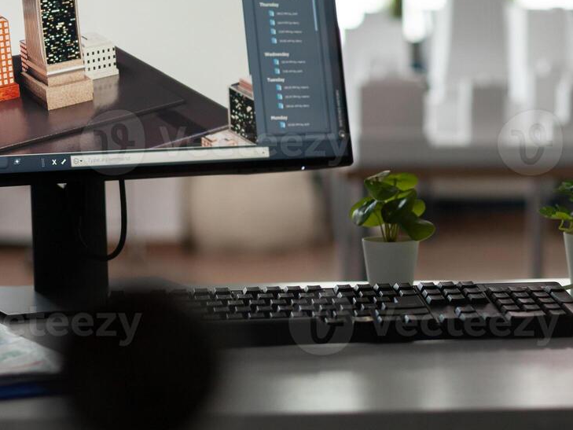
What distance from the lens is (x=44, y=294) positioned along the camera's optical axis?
1.16 meters

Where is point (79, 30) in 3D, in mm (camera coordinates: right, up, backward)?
(-223, 201, -1129)

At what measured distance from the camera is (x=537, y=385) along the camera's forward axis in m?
0.80

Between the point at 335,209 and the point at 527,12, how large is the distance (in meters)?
1.80

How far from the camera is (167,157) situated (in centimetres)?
115

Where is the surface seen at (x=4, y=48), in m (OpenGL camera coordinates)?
(-0.29, 0.17, -1.09)

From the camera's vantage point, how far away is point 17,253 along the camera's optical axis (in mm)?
5569

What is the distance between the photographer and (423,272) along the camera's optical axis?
5.02 m

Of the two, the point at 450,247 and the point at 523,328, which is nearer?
the point at 523,328

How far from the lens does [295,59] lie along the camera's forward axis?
1.19 metres

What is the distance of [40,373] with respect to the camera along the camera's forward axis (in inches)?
31.9

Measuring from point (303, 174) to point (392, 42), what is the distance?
5.14 feet

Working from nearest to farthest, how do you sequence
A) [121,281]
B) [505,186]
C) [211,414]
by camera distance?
[211,414] < [121,281] < [505,186]

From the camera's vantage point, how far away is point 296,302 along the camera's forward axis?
1011 millimetres

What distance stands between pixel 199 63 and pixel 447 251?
4.62 m

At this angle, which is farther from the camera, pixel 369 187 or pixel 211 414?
pixel 369 187

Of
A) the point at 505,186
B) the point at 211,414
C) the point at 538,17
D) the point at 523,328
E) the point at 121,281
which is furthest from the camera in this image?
the point at 505,186

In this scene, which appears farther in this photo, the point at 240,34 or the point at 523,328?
the point at 240,34

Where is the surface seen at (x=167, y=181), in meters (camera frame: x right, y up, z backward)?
(-0.64, 0.18, -5.61)

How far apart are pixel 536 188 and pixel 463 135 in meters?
0.32

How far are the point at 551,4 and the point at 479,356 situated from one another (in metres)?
6.13

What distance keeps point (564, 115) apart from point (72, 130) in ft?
8.13

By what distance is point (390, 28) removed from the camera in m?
4.24
